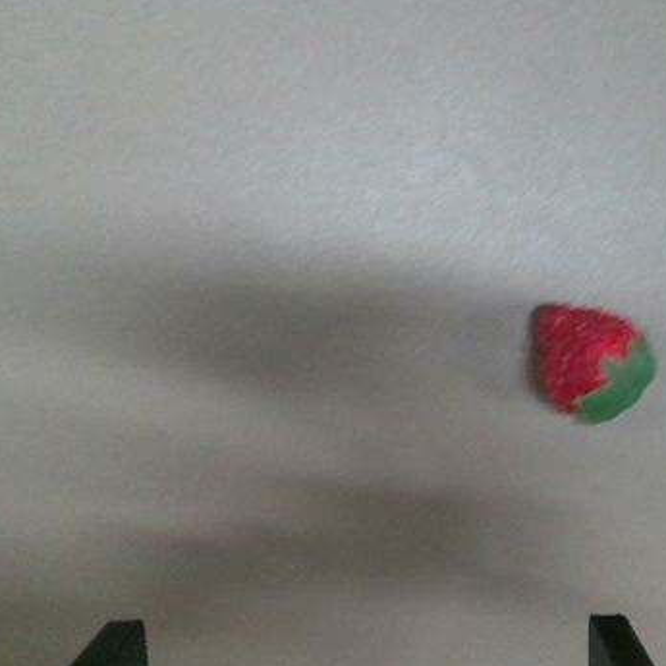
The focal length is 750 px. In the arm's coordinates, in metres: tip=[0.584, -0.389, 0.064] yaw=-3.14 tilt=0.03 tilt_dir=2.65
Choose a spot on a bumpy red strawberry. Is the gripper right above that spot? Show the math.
Bumpy red strawberry: pixel (593, 358)
Spot straight below the gripper: (377, 506)
Error right in the picture ≈ 0.063 m
Error up in the picture ≈ 0.050 m
Picture right, in the arm's axes = (cos(yaw), sin(yaw)) = (cos(-3.14), sin(-3.14)) = (-1.000, -0.002)
Picture up, in the arm's axes = (-sin(yaw), cos(yaw)) = (0.002, -1.000)
Move = error right × picture right + error up × picture up = 0.063 × (-1.000, -0.002) + 0.050 × (0.002, -1.000) = (-0.063, -0.050) m
Target = tip + move = (0.584, -0.389) + (-0.063, -0.050) = (0.521, -0.439) m
Distance to move = √((-0.063)² + (-0.050)²) = 0.080 m
Lined up (within 0.02 m)? 0.080 ≥ 0.02, so no
